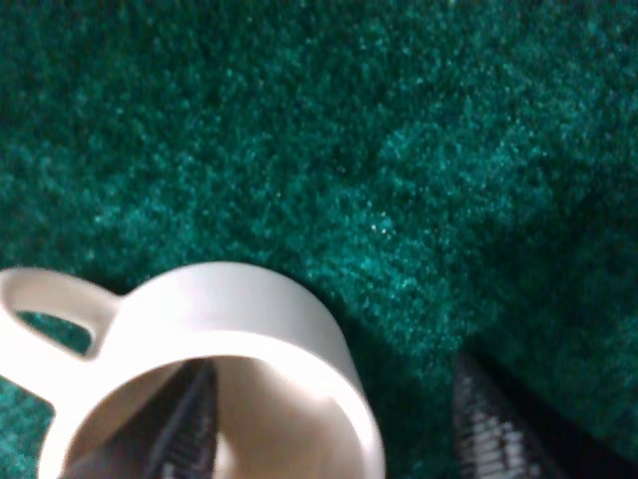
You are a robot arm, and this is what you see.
Q: Does the point at (610, 55) sit beyond the 30 cm mark from the camera?
A: no
Q: Would the point at (112, 290) be more than 6 cm from the camera in this shot?
A: yes
Q: Along the viewing direction, how far away is the point at (228, 284)? Roughly is fine.
A: 11 cm
